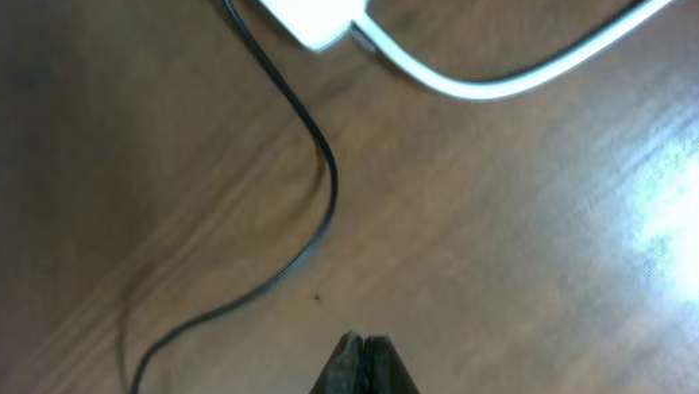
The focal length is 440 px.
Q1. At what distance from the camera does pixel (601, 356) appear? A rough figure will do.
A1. 27cm.

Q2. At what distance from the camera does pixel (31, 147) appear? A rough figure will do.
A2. 30cm.

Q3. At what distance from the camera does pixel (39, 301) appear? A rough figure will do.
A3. 31cm.

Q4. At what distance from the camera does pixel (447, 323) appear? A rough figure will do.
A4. 28cm.

